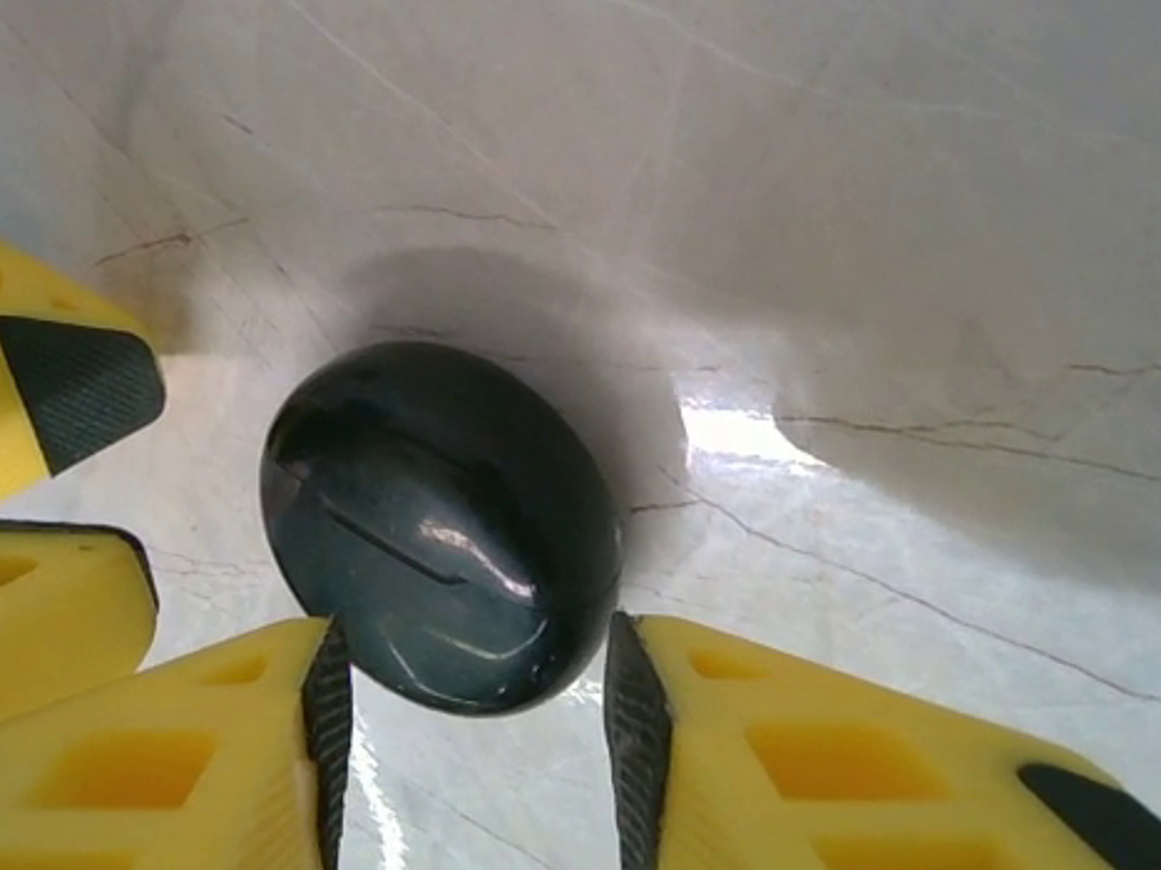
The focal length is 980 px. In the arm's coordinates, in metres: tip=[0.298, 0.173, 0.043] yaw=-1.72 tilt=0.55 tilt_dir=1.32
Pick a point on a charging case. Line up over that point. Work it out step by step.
Charging case: pixel (441, 528)
Going straight down, the gripper lands at: (560, 563)
Gap right in the picture ≈ -0.013 m
Gap up in the picture ≈ 0.002 m
Picture right, in the arm's axes = (cos(yaw), sin(yaw)) = (cos(-1.72), sin(-1.72)) = (-0.149, -0.989)
Picture up, in the arm's axes = (-sin(yaw), cos(yaw)) = (0.989, -0.149)
Move = gap right * picture right + gap up * picture up = -0.013 * (-0.149, -0.989) + 0.002 * (0.989, -0.149) = (0.004, 0.013) m
New position = tip + move = (0.298, 0.173) + (0.004, 0.013) = (0.302, 0.186) m
Length of the move = sqrt(0.004^2 + 0.013^2) = 0.014 m
Lined up before the move (within 0.02 m)? 0.014 < 0.02, so yes
